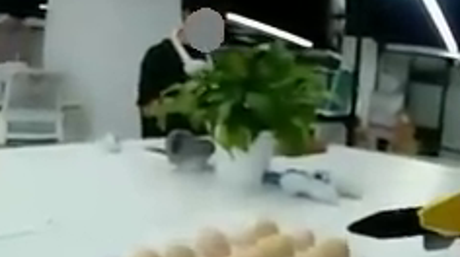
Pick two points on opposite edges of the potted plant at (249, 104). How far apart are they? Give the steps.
Real size ≈ 26.5 cm
Edges: (215, 141), (295, 56)
Apparent size = √((295 - 215)² + (141 - 56)²) = 117 px
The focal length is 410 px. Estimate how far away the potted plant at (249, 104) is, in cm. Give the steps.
Depth = focal length · real size / apparent size = 410 · 26.5 / 117 = 92.9 cm
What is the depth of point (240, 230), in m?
0.509
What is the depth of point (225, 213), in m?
0.736
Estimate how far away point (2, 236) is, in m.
0.511
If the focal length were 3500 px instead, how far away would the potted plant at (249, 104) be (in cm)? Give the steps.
Depth = focal length · real size / apparent size = 3500 · 26.5 / 117 = 792.7 cm
